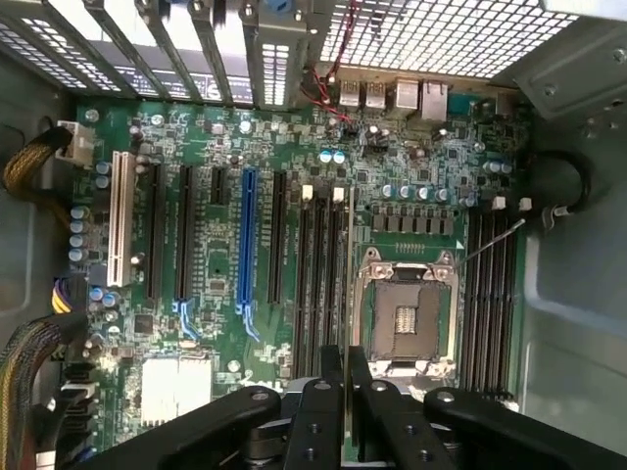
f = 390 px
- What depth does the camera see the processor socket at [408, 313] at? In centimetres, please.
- Estimated at 27.9 cm.
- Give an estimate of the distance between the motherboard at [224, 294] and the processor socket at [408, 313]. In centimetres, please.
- Somewhere around 13.1 cm.
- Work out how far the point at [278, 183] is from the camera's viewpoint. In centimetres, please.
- 25.9 cm, roughly.
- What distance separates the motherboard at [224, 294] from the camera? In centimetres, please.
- Depth: 26.6 cm.
